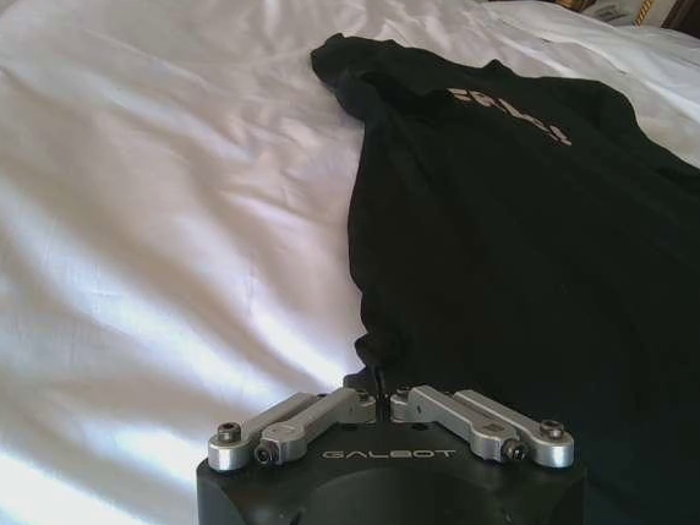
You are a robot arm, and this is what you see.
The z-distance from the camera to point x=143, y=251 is 23.6 centimeters.
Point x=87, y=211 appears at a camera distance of 23.8 centimeters.
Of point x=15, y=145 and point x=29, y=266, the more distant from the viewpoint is point x=15, y=145.
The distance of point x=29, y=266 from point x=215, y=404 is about 9.8 centimeters.
